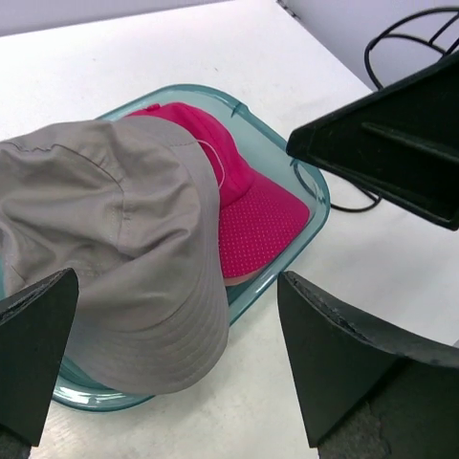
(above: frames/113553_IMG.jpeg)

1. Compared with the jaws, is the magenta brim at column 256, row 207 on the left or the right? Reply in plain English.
My answer: right.
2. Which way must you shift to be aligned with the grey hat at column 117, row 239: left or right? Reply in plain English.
Left.
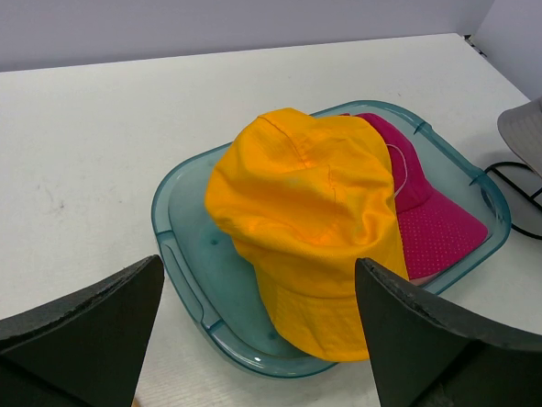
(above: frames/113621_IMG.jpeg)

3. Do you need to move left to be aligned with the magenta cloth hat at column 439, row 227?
No
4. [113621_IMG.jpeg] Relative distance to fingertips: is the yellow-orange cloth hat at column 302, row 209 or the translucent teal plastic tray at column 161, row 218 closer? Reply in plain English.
I'd say the yellow-orange cloth hat.
